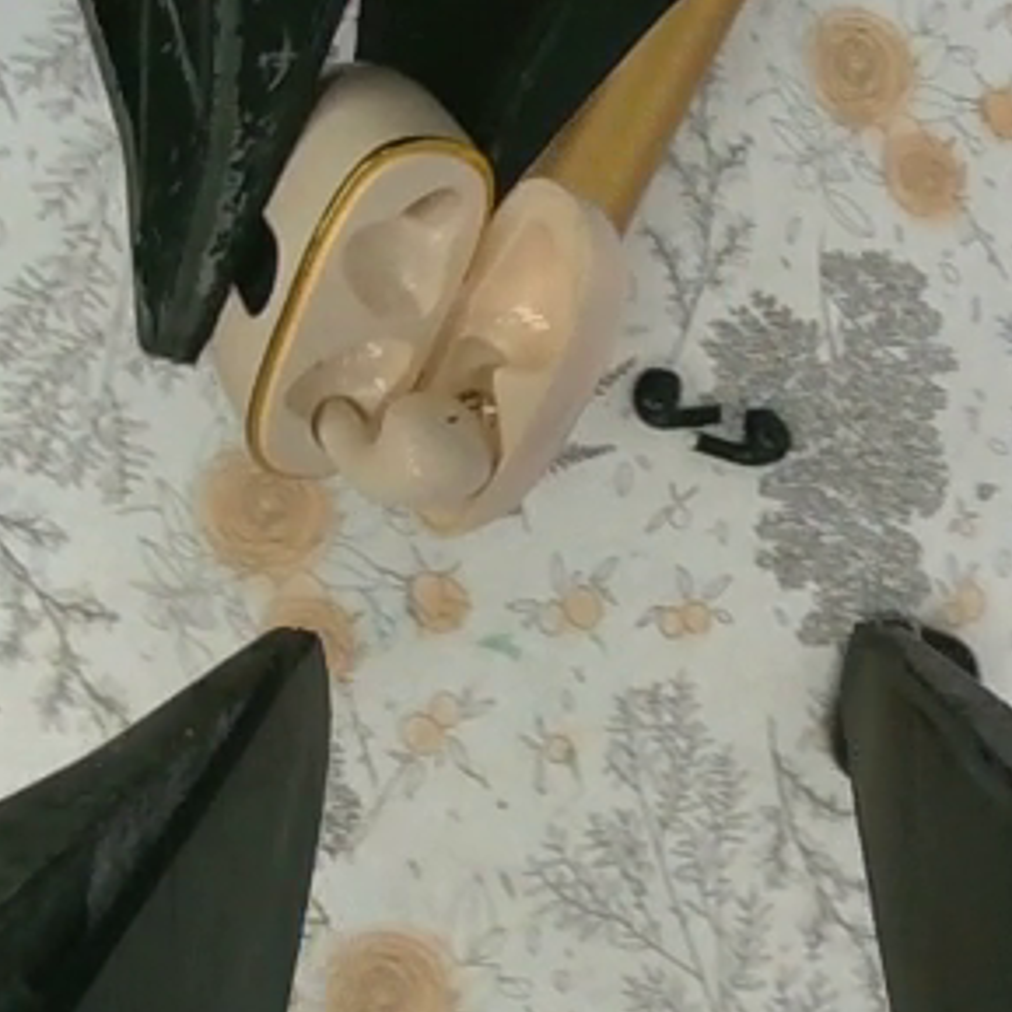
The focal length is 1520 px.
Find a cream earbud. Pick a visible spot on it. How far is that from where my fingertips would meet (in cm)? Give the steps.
Where the fingertips would meet: at (583, 662), depth ≈ 14.9 cm
Cream earbud: at (407, 449), depth ≈ 20.0 cm
Ahead = object depth - fingertip depth = 20.0 - 14.9 = 5.1 cm
Right of the fingertips ≈ -2.4 cm
Down from the fingertips ≈ -2.2 cm
Distance = sqrt(ahead^2 + right^2 + down^2) = sqrt(5.1^2 + (-2.4)^2 + (-2.2)^2) = 6.1 cm
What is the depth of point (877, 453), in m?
0.492
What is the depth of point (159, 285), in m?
0.203
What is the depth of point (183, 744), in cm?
10.9
